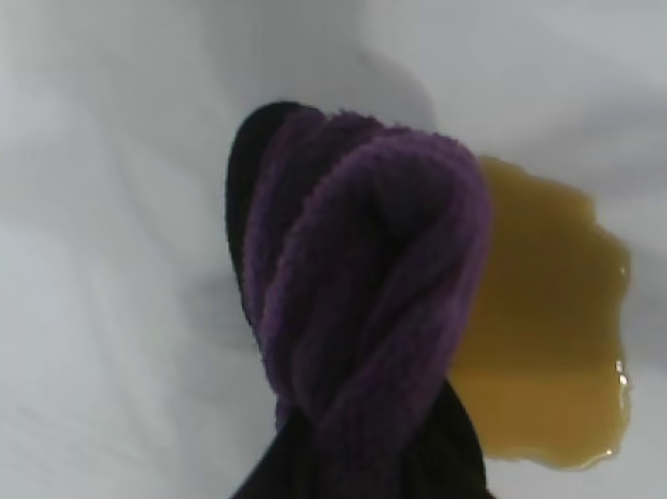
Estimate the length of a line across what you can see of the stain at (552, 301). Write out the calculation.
Physical span ≈ 6.5 cm
Opposite edges: (529, 460), (569, 187)
Span in the image = sqrt((569 - 529)^2 + (460 - 187)^2) = 276 px
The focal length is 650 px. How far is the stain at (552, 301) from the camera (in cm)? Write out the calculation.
Depth = focal length * physical span / span in the image = 650 * 6.5 / 276 = 15.3 cm
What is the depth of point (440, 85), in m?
0.14
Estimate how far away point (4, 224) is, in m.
0.20
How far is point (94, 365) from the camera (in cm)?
20.5
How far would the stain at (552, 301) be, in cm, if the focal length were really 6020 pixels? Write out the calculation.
Depth = focal length * physical span / span in the image = 6020 * 6.5 / 276 = 141.8 cm
